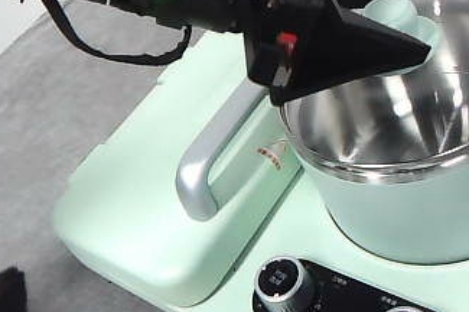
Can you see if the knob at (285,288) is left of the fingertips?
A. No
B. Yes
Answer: A
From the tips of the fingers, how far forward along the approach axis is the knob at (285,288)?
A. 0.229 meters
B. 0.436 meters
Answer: A
